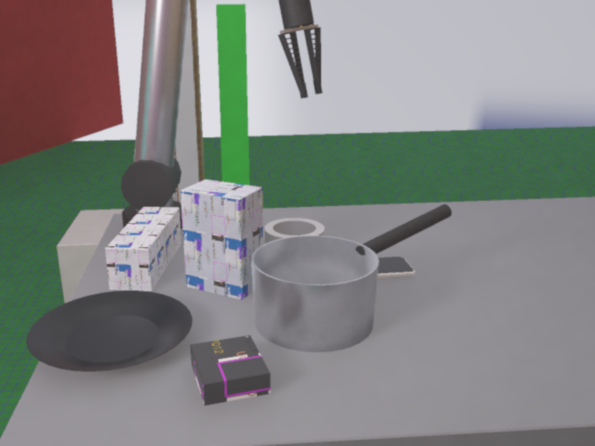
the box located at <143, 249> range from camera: 896mm
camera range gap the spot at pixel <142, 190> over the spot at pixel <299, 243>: 237mm
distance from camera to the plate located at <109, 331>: 796mm
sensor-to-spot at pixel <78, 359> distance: 729mm
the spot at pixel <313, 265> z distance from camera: 901mm
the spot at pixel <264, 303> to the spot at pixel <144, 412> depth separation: 133mm
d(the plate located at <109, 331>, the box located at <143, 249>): 148mm
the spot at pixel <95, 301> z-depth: 851mm
